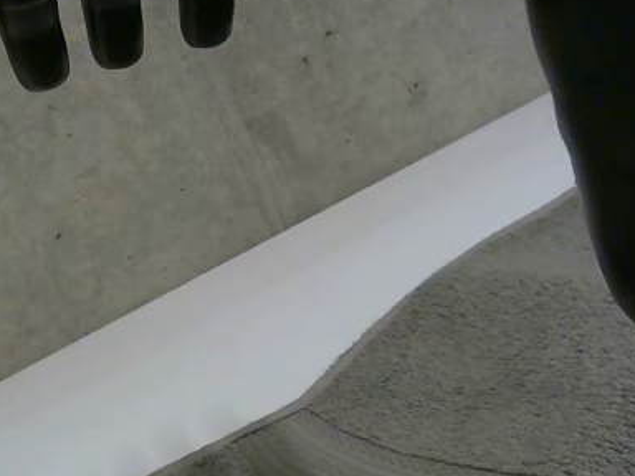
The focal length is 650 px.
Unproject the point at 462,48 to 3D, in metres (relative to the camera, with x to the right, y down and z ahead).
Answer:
(0.162, -0.216, 0.779)

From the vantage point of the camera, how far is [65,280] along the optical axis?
1.997 ft

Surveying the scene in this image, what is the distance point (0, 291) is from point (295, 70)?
0.374 metres

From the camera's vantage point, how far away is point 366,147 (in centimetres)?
73.7

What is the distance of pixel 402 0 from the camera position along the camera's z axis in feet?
2.435

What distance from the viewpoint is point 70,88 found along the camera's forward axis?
0.598 m

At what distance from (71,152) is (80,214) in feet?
0.194

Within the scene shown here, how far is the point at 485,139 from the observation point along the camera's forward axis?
74.3cm

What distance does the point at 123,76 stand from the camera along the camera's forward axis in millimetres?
619

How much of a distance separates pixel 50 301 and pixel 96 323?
0.050 m

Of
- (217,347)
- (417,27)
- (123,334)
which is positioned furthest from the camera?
(417,27)

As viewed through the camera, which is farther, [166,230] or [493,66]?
[493,66]

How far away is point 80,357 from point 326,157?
335 mm

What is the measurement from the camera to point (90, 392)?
0.472 m

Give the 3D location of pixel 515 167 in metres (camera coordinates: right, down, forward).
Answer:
(0.174, -0.062, 0.610)

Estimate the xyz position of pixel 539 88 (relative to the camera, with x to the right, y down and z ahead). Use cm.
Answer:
(26.5, -18.0, 83.1)

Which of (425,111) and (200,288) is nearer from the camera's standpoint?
(200,288)

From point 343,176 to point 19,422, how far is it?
420 mm

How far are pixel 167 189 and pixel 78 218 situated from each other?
0.093m

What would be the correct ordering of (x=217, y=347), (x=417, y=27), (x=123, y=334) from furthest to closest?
(x=417, y=27)
(x=123, y=334)
(x=217, y=347)

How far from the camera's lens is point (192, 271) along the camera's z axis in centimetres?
66.3

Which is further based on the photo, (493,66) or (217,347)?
(493,66)

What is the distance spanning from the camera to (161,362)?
18.87 inches
